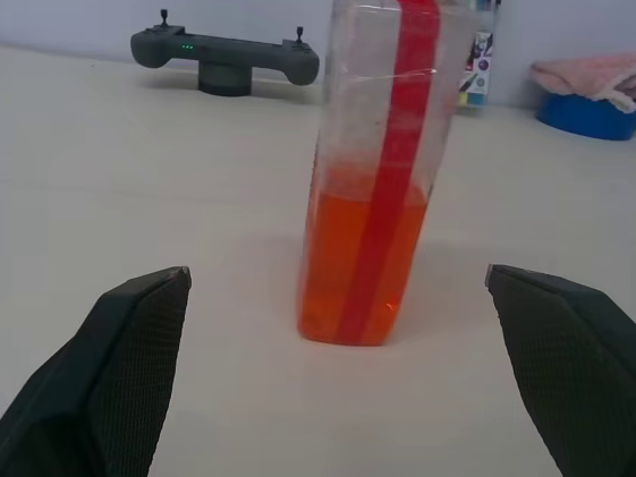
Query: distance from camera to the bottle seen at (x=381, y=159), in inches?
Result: 6 inches
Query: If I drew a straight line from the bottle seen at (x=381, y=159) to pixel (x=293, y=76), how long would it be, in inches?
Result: 15 inches
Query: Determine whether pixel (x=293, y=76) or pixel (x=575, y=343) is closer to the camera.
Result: Pixel (x=575, y=343)
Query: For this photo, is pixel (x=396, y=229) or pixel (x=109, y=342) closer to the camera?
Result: Pixel (x=109, y=342)
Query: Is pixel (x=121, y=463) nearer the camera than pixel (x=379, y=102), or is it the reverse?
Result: Pixel (x=121, y=463)
